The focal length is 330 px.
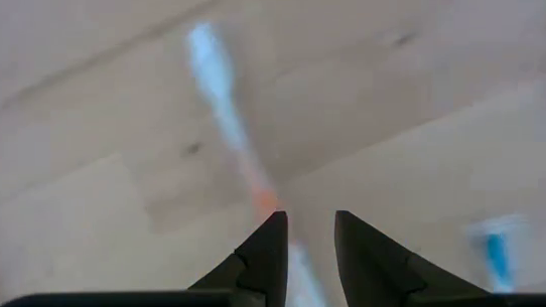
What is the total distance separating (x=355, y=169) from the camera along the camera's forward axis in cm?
15.3

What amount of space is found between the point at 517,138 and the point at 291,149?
10.3 centimetres

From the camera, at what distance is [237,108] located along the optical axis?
0.155m

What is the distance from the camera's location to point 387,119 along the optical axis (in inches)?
5.91

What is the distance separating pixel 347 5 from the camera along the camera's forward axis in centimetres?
14.7

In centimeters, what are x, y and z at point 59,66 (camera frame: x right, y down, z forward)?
(-10.3, -4.2, 16.0)

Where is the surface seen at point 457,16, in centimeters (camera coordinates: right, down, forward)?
(8.2, -6.0, 14.3)

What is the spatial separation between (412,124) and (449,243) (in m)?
0.060

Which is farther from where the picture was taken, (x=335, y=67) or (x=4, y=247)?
(x=4, y=247)

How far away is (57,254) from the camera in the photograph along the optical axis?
17.0 centimetres

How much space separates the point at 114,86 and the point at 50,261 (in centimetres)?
9.9

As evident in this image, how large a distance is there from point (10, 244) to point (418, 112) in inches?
8.55

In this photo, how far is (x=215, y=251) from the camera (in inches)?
6.42

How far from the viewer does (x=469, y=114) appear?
14.7cm

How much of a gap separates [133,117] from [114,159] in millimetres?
24

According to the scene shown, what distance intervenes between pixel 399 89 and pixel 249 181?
0.082 metres

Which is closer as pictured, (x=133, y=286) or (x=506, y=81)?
(x=506, y=81)

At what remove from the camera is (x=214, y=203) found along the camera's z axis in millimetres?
161

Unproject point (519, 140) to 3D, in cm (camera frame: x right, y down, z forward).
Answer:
(11.3, -0.6, 14.6)

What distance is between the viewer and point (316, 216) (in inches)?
6.19
